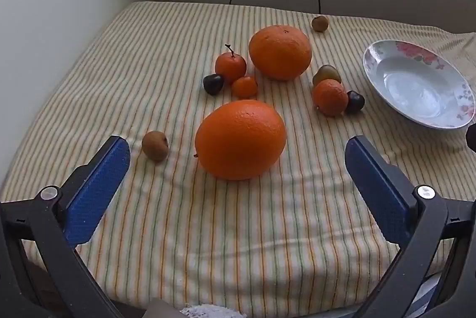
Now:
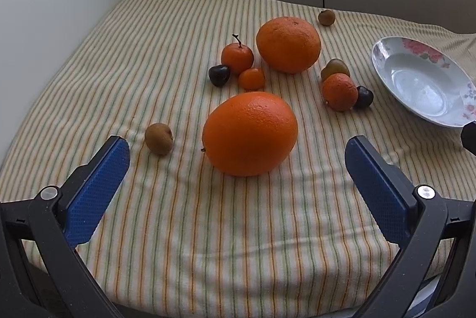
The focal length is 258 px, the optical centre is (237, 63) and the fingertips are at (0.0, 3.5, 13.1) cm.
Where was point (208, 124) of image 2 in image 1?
[200, 131]
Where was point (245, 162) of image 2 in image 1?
[236, 167]
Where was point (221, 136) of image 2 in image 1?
[213, 142]
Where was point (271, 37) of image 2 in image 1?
[263, 45]
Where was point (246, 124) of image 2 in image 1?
[235, 130]
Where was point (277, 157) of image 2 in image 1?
[266, 162]
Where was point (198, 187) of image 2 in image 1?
[191, 191]
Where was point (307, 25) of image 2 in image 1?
[298, 33]
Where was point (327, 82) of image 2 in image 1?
[318, 88]
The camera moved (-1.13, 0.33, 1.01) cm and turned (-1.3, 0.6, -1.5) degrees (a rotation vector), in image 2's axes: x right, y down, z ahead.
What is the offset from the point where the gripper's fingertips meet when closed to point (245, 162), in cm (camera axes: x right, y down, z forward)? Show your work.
In image 1: (236, 167)
Lens distortion: too large to triangulate
Depth ≈ 17.0 cm
Right of the camera ≈ 0.6 cm
Down from the camera ≈ 6.8 cm
From the fingertips = (right, down, depth) − fingertips = (0.6, 6.8, 17.0) − (0.0, 3.5, 13.1) = (0.6, 3.3, 3.9) cm
If I closed now, would that point be between the fingertips? no
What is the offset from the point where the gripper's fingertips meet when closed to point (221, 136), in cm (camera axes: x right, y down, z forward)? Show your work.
In image 1: (213, 142)
Lens distortion: too large to triangulate
Depth ≈ 17.2 cm
Right of the camera = (x − centre x) × depth ÷ focal length = (221 − 237) × 17.2 ÷ 258 = -1.1 cm
Down from the camera = (y − centre y) × depth ÷ focal length = (136 − 63) × 17.2 ÷ 258 = 4.9 cm
From the fingertips = (right, down, depth) − fingertips = (-1.1, 4.9, 17.2) − (0.0, 3.5, 13.1) = (-1.1, 1.4, 4.1) cm
If I closed now, would that point be between the fingertips? no
